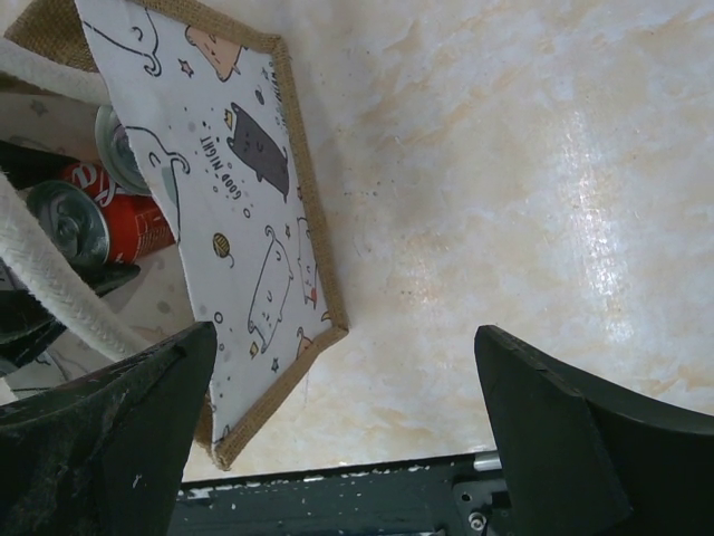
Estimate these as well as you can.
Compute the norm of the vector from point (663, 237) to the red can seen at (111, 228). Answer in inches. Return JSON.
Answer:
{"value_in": 13.0}
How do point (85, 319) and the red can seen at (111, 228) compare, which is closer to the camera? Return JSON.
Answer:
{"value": "point (85, 319)"}
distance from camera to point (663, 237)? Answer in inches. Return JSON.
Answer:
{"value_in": 10.6}
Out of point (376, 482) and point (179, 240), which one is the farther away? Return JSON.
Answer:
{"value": "point (376, 482)"}
